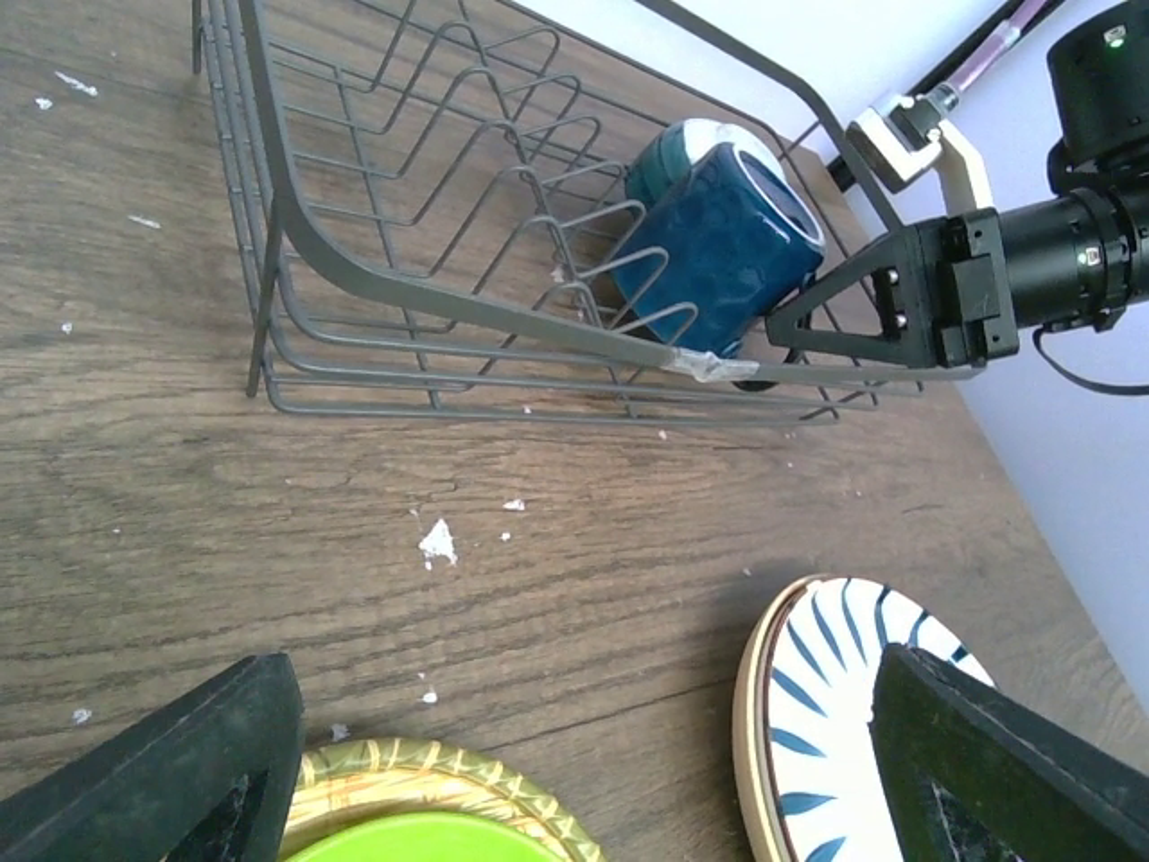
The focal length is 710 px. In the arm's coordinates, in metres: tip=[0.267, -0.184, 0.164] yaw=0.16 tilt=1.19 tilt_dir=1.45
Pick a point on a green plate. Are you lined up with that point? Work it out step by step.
Green plate: at (433, 835)
Where the gripper would land if lowered vertically: (295, 829)
Offset right in the image ≈ 0.037 m
Offset up in the image ≈ 0.001 m
Image right, in the arm's axes = (cos(yaw), sin(yaw)) = (cos(0.16), sin(0.16)) = (0.987, 0.159)
Image up, in the arm's axes = (-sin(yaw), cos(yaw)) = (-0.159, 0.987)
Move = offset right · image right + offset up · image up = 0.037 · (0.987, 0.159) + 0.001 · (-0.159, 0.987) = (0.036, 0.007) m
Goal = tip + move = (0.267, -0.184) + (0.036, 0.007) = (0.303, -0.177) m
Distance to move = √(0.036² + 0.007²) = 0.037 m
Lined up (within 0.02 m)? 0.037 ≥ 0.02, so no
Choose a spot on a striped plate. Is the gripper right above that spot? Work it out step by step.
Striped plate: at (812, 798)
Where the gripper would land if lowered vertically: (295, 829)
Offset right in the image ≈ 0.201 m
Offset up in the image ≈ 0.028 m
Image right, in the arm's axes = (cos(yaw), sin(yaw)) = (cos(0.16), sin(0.16)) = (0.987, 0.159)
Image up, in the arm's axes = (-sin(yaw), cos(yaw)) = (-0.159, 0.987)
Move = offset right · image right + offset up · image up = 0.201 · (0.987, 0.159) + 0.028 · (-0.159, 0.987) = (0.194, 0.060) m
Goal = tip + move = (0.267, -0.184) + (0.194, 0.060) = (0.461, -0.124) m
Distance to move = √(0.194² + 0.060²) = 0.203 m
Lined up (within 0.02 m)? 0.203 ≥ 0.02, so no
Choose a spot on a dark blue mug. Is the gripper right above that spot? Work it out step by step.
Dark blue mug: at (744, 243)
Where the gripper would land if lowered vertically: (295, 829)
Offset right in the image ≈ 0.132 m
Offset up in the image ≈ 0.256 m
Image right, in the arm's axes = (cos(yaw), sin(yaw)) = (cos(0.16), sin(0.16)) = (0.987, 0.159)
Image up, in the arm's axes = (-sin(yaw), cos(yaw)) = (-0.159, 0.987)
Move = offset right · image right + offset up · image up = 0.132 · (0.987, 0.159) + 0.256 · (-0.159, 0.987) = (0.090, 0.274) m
Goal = tip + move = (0.267, -0.184) + (0.090, 0.274) = (0.357, 0.090) m
Distance to move = √(0.090² + 0.274²) = 0.288 m
Lined up (within 0.02 m)? 0.288 ≥ 0.02, so no
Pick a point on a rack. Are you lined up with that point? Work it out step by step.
Rack: at (428, 153)
Where the gripper would land if lowered vertically: (295, 829)
Offset right in the image ≈ -0.006 m (as if seen from straight overhead; perspective puts the point's pixel right of the landing spot)
Offset up in the image ≈ 0.337 m
Image right, in the arm's axes = (cos(yaw), sin(yaw)) = (cos(0.16), sin(0.16)) = (0.987, 0.159)
Image up, in the arm's axes = (-sin(yaw), cos(yaw)) = (-0.159, 0.987)
Move = offset right · image right + offset up · image up = -0.006 · (0.987, 0.159) + 0.337 · (-0.159, 0.987) = (-0.060, 0.332) m
Goal = tip + move = (0.267, -0.184) + (-0.060, 0.332) = (0.207, 0.148) m
Distance to move = √((-0.060)² + 0.332²) = 0.337 m
Lined up (within 0.02 m)? 0.337 ≥ 0.02, so no
